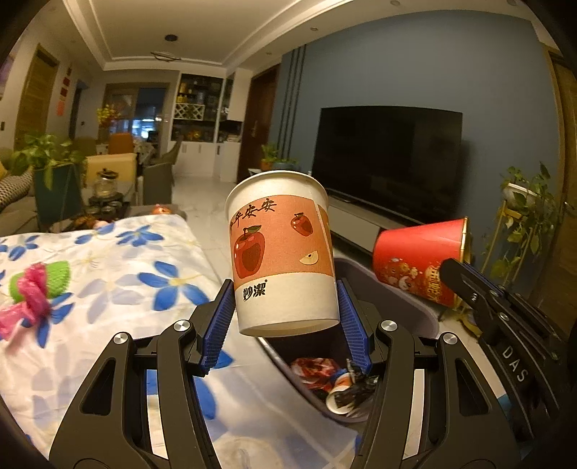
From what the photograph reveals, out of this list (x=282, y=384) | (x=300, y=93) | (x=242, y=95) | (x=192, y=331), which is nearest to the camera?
(x=192, y=331)

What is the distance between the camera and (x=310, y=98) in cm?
237.3

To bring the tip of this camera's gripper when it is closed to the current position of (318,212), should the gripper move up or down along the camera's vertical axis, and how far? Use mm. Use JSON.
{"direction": "up", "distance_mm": 44}

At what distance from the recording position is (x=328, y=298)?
9.4cm

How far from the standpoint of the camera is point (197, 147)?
426.5cm

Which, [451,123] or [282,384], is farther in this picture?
[451,123]

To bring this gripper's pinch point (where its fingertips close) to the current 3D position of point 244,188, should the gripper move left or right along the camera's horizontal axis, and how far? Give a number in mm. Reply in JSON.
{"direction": "left", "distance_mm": 23}

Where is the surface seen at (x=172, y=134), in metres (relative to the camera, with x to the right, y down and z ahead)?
(-2.440, -2.059, 3.928)

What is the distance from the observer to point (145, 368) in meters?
0.057

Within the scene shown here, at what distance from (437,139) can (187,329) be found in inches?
65.76

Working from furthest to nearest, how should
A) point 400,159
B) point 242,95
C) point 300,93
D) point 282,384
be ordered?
point 242,95 > point 300,93 > point 400,159 > point 282,384

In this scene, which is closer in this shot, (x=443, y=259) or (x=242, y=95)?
(x=443, y=259)

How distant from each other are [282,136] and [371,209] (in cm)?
187.4

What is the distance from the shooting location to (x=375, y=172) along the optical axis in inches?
64.75

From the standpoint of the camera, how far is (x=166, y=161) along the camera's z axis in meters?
3.139

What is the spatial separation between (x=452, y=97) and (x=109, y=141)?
3.684 m

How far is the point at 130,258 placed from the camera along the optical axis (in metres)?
0.250

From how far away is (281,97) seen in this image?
2.920 m

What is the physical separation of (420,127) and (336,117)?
0.880m

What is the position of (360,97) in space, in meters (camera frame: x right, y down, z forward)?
(0.724, -1.287, 1.766)

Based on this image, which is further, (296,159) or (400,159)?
(296,159)

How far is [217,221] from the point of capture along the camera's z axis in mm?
2131

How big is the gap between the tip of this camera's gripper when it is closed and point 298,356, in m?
0.340

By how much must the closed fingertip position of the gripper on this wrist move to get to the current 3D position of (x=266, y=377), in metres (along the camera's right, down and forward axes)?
(-0.017, 0.095, 0.032)

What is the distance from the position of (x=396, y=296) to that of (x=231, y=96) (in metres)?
4.621

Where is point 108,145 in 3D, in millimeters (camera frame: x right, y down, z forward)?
(-2330, -1120, 2015)
